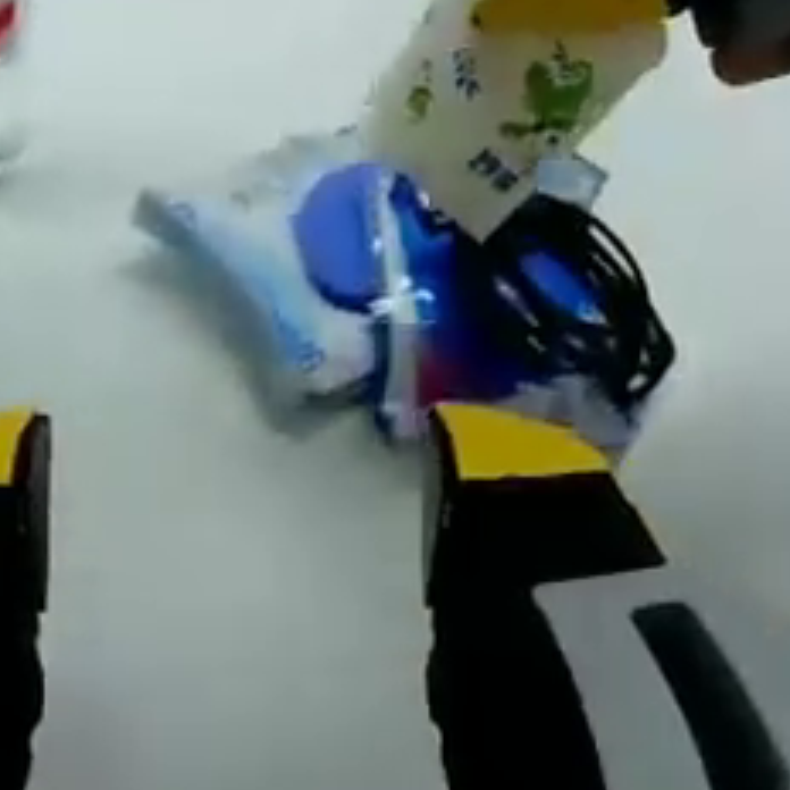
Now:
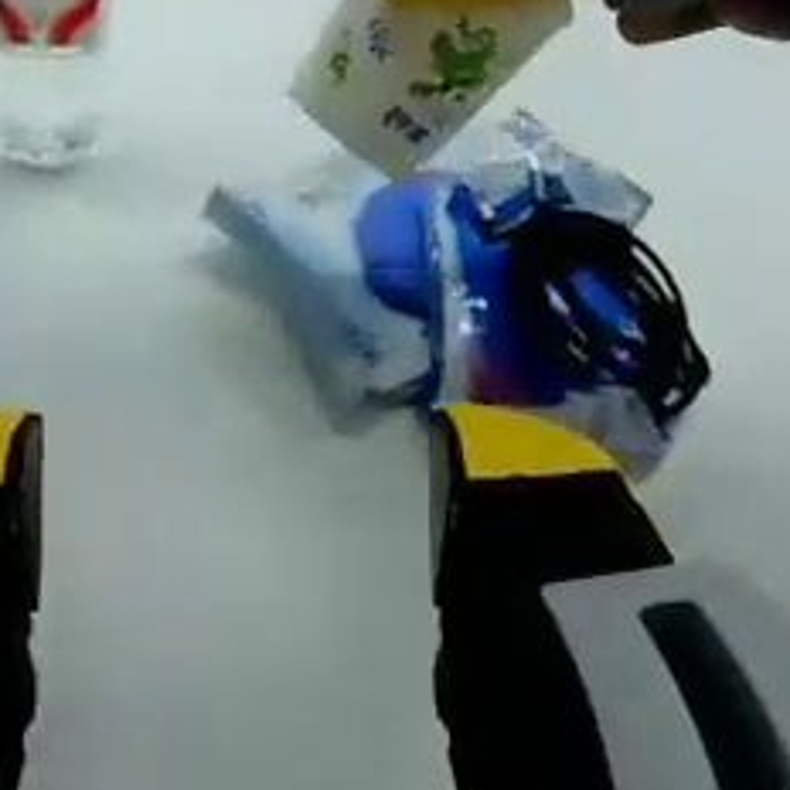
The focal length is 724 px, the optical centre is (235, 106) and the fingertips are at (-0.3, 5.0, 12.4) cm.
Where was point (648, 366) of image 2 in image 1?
[611, 351]
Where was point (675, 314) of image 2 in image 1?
[638, 294]
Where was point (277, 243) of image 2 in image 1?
[207, 245]
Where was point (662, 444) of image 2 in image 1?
[628, 431]
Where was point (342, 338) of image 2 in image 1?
[281, 340]
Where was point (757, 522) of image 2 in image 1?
[750, 509]
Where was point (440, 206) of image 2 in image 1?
[382, 196]
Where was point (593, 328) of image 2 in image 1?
[547, 315]
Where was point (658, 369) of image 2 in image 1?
[623, 353]
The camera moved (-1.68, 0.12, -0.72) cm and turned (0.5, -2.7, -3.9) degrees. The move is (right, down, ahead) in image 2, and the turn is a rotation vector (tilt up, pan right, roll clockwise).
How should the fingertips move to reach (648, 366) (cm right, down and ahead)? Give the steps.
Match in image 1: (611, 351)
Lens distortion: too large to triangulate
Depth ≈ 24.9 cm
Right of the camera ≈ 17.0 cm
Down from the camera ≈ 10.7 cm
From the fingertips = (right, down, depth) - fingertips = (17.0, 10.7, 24.9) - (-0.3, 5.0, 12.4) = (17.3, 5.7, 12.5) cm
Would the fingertips close on that exact spot? no
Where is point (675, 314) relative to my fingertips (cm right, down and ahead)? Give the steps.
Match in image 1: (638, 294)
Lens distortion: too large to triangulate
Depth ≈ 27.9 cm
Right of the camera ≈ 20.3 cm
Down from the camera ≈ 9.6 cm
From the fingertips = (right, down, depth) - fingertips = (20.3, 9.6, 27.9) - (-0.3, 5.0, 12.4) = (20.6, 4.6, 15.5) cm
Would the fingertips close on that exact spot? no
